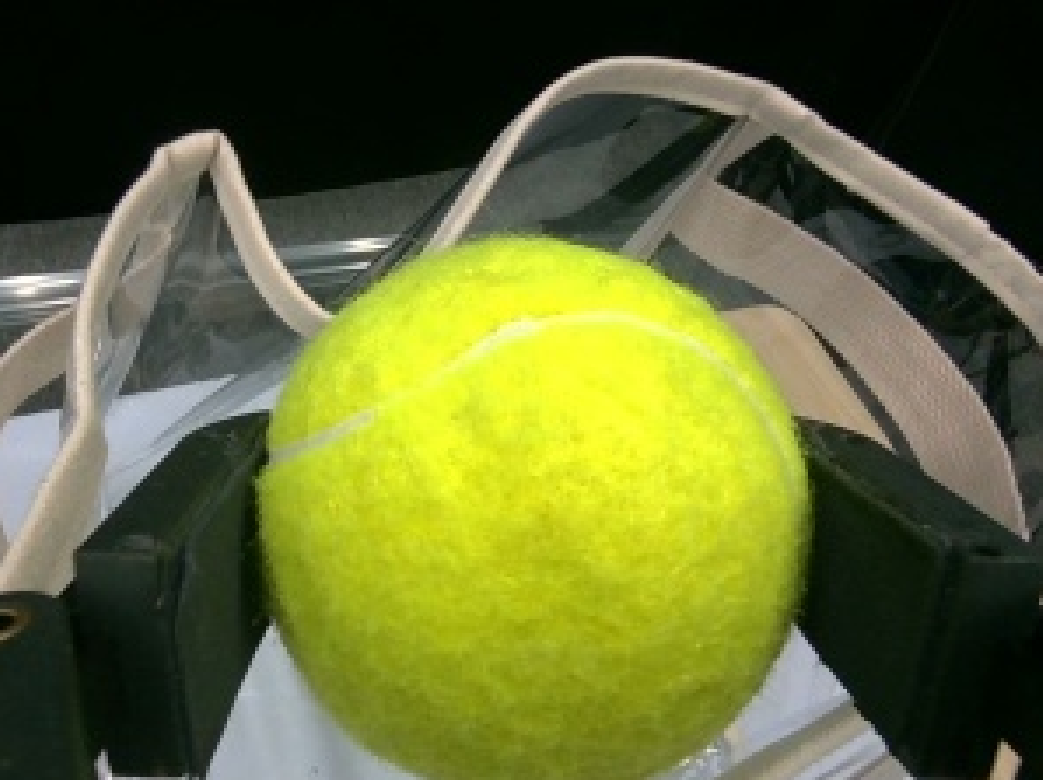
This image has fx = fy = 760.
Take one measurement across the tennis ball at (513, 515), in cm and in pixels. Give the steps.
Real span: about 6.2 cm
Edges: (264, 469), (804, 570)
Span in pixels = sqrt((804 - 264)^2 + (570 - 469)^2) = 549 px
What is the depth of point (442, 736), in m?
0.079
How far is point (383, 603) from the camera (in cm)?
7.7
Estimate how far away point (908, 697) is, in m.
0.073
